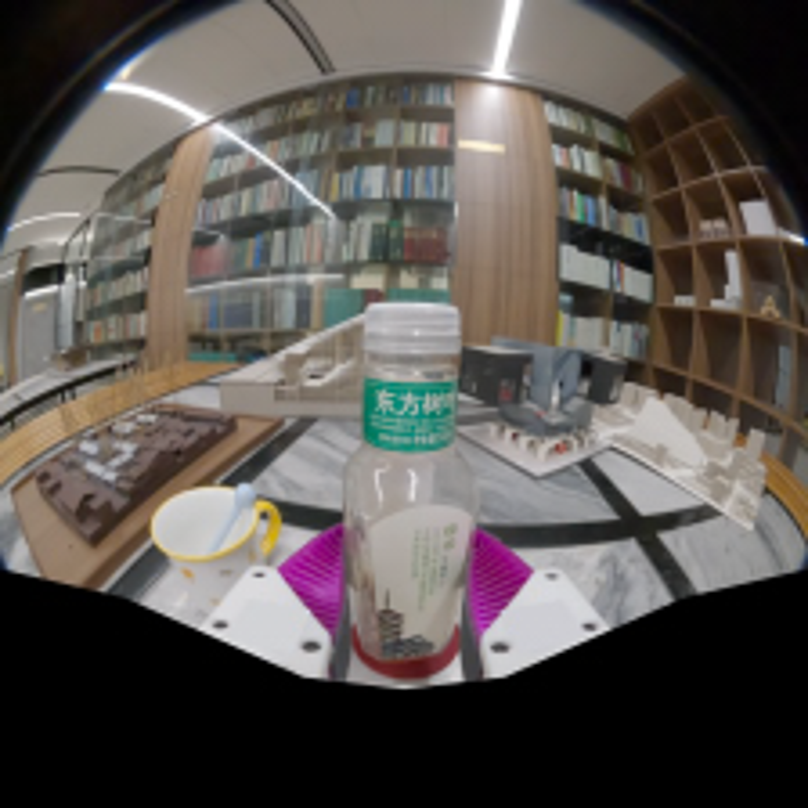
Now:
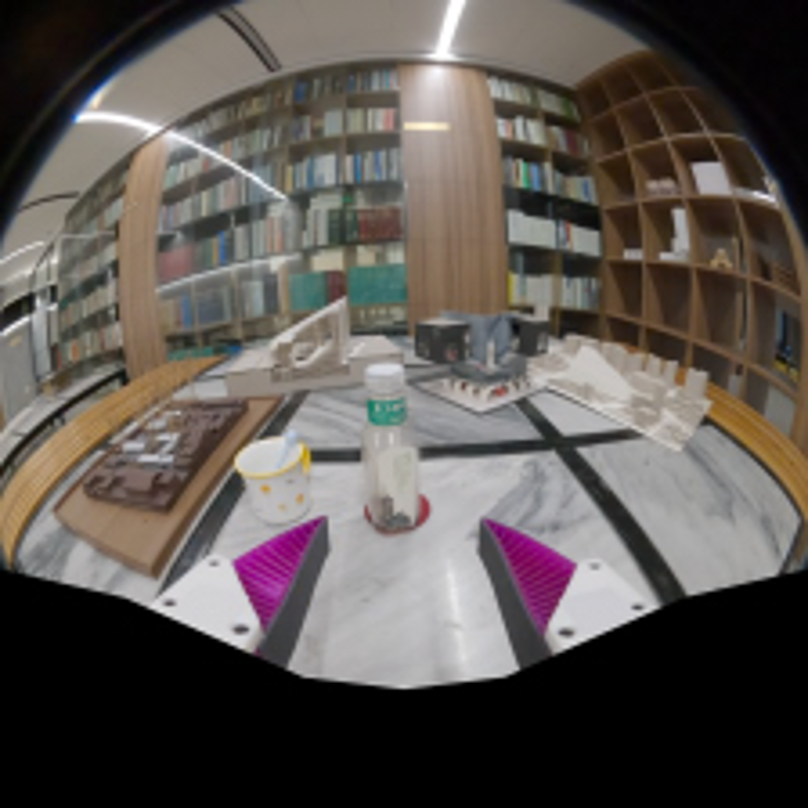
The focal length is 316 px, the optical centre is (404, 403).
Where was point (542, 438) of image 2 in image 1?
[618, 518]
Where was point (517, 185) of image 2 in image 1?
[572, 218]
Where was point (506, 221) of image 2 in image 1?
[559, 256]
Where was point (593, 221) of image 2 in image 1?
[645, 263]
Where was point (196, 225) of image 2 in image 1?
[234, 224]
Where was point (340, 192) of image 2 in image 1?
[387, 207]
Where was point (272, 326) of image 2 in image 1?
[301, 341]
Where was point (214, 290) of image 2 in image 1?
[245, 294]
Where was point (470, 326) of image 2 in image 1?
[533, 358]
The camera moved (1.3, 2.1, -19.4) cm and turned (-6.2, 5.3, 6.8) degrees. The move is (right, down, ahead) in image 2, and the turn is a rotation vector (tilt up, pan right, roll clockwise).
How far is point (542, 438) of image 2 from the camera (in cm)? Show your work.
Match in image 1: (618, 518)
Lens distortion: too large to triangulate
Depth by eye: about 58.4 cm
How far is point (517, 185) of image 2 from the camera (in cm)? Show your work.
Match in image 1: (572, 218)
Lens distortion: too large to triangulate
Depth by eye: about 190.8 cm
